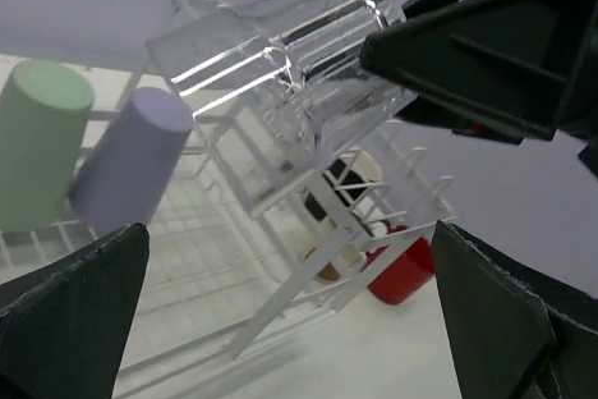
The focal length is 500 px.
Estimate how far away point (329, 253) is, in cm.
37.4
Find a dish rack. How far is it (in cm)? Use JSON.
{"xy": [229, 290], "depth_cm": 57.4}
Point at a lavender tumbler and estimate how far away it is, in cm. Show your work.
Location: (120, 183)
Edge pixels: (98, 144), (169, 179)
Size in the image = √((169 − 98)² + (179 − 144)²) = 79 px
Real size ≈ 7.0 cm
Depth = focal length × real size ÷ size in the image = 500 × 7.0 ÷ 79 = 44.3 cm
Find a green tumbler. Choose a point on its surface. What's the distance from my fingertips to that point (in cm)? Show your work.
Where the fingertips would meet: at (284, 256), depth ≈ 14.8 cm
Green tumbler: at (18, 169), depth ≈ 38.6 cm
Ahead = object depth − fingertip depth = 38.6 − 14.8 = 23.8 cm
Right of the fingertips ≈ -22.1 cm
Down from the fingertips ≈ -2.8 cm
Total distance = √(ahead² + right² + down²) = √(23.8² + (-22.1)² + (-2.8)²) = 32.6 cm
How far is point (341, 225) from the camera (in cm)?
36.5
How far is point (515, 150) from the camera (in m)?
0.840
